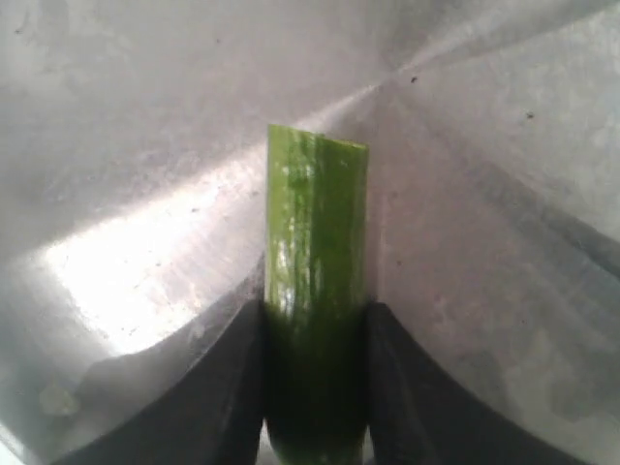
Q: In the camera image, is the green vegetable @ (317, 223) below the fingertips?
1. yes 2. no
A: 2
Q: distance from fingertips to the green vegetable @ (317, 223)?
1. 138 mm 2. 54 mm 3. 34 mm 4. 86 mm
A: 3
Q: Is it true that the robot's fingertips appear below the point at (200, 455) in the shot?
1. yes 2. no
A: 2
